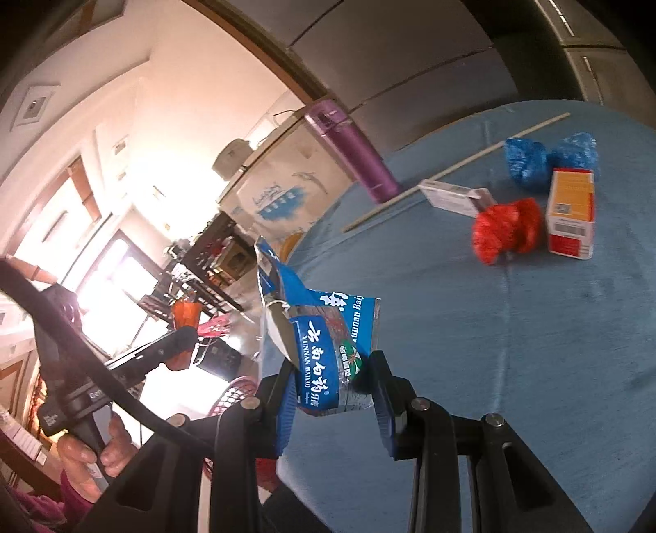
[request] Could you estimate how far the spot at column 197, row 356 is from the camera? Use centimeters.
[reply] 158
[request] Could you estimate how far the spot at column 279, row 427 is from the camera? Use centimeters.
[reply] 7
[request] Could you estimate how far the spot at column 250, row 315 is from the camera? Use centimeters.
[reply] 222
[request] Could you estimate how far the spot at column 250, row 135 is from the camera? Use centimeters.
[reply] 176
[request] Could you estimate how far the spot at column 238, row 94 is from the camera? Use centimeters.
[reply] 145
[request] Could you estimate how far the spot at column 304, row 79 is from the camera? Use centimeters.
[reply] 125
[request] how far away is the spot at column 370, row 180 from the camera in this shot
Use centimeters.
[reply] 45
